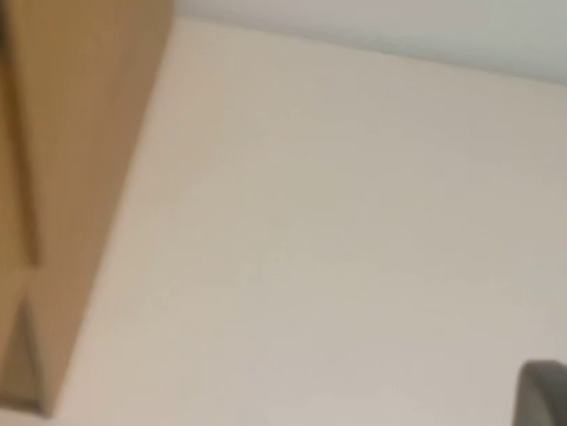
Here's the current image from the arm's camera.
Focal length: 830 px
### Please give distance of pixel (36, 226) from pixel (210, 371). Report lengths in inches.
7.2 in.

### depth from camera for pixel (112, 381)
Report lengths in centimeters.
48.1 cm.

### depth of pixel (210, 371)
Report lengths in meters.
0.493 m.

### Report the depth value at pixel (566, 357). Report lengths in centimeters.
53.4 cm.

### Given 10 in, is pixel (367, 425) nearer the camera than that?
No.

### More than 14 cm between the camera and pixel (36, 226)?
Yes.

